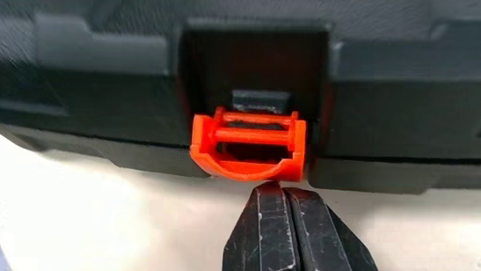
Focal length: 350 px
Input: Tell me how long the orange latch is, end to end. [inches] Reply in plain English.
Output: Lengthwise, the orange latch comes in at around 1.0 inches.
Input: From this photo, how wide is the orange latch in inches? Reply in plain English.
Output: The orange latch measures 0.6 inches across.
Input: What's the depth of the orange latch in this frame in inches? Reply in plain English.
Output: In camera coordinates, the orange latch has a depth of 3.3 inches.
